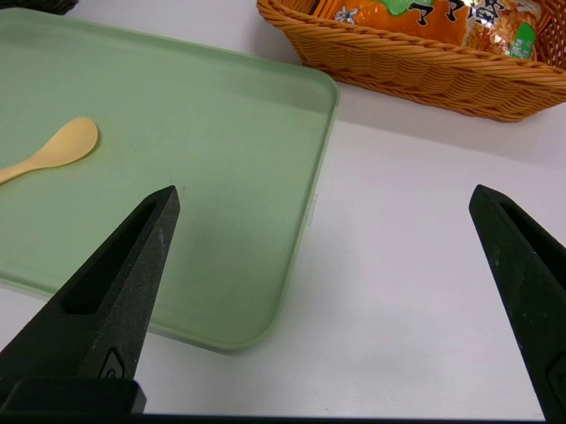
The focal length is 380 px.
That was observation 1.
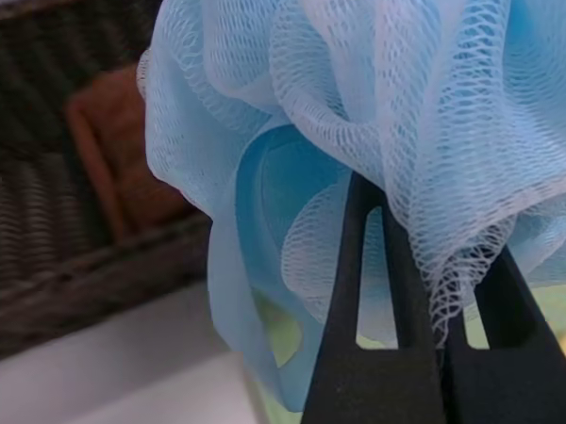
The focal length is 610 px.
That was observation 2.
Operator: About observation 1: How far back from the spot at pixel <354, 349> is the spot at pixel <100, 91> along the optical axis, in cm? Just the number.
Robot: 10.2
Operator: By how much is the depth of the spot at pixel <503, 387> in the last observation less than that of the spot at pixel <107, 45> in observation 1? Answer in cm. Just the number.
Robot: 30.7
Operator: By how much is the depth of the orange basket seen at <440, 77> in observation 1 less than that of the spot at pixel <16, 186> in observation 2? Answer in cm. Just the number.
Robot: 9.8
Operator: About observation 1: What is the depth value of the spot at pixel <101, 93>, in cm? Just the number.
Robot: 37.6
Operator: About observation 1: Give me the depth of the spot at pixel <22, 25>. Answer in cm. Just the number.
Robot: 41.4
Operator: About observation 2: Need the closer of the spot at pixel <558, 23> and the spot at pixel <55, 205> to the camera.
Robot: spot at pixel <558, 23>
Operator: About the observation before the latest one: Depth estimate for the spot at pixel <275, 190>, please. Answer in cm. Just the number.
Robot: 33.0
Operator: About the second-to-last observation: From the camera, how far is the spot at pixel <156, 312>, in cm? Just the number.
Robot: 28.6
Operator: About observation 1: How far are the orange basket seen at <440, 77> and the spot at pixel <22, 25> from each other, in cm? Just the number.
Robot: 43.3
